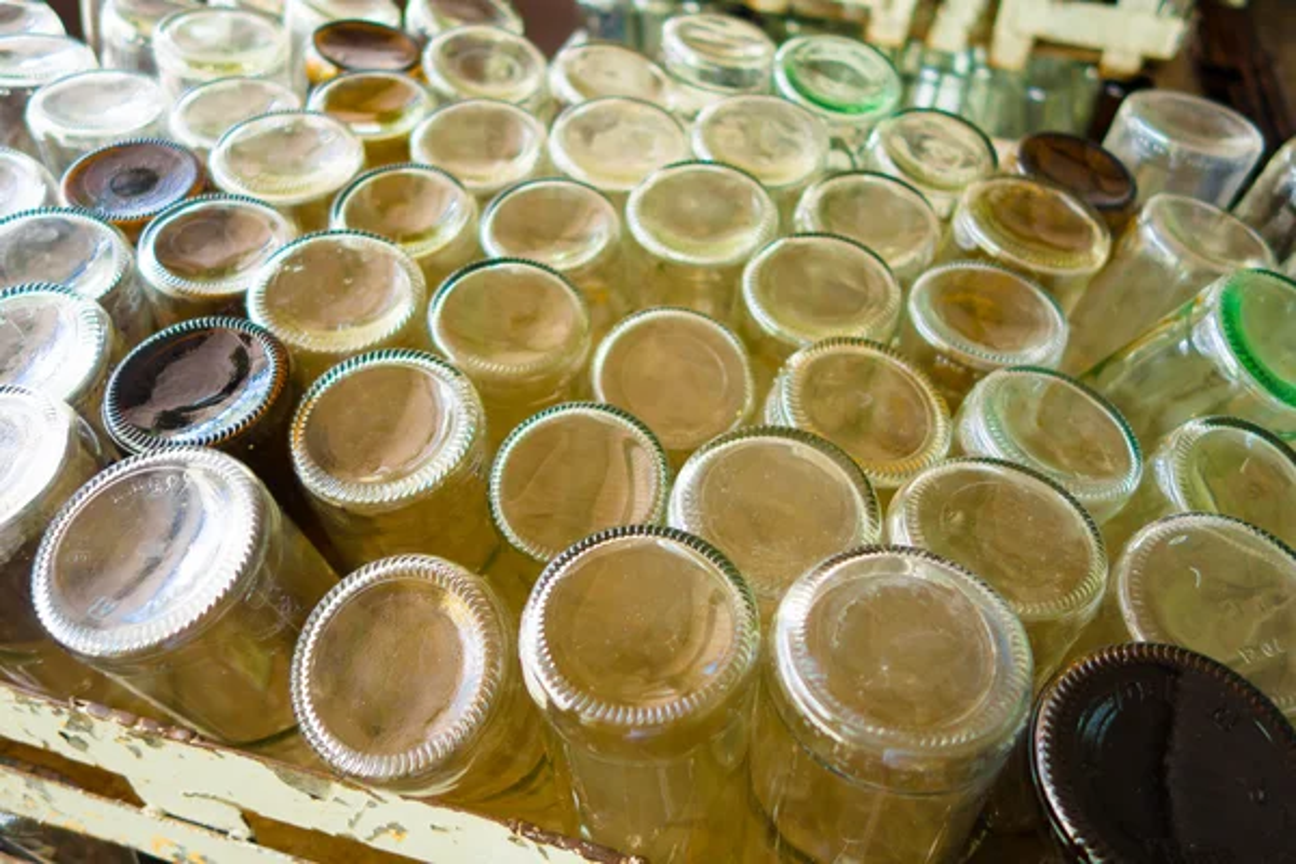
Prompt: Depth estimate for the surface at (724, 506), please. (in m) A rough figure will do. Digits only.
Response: 0.34

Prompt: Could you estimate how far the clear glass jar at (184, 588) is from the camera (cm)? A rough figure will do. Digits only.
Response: 31

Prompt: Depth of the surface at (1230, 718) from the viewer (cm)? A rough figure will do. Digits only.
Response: 28

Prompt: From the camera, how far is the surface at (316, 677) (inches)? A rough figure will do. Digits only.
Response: 12

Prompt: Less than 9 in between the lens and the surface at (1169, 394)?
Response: No

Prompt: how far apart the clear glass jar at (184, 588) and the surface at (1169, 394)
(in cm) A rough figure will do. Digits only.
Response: 34

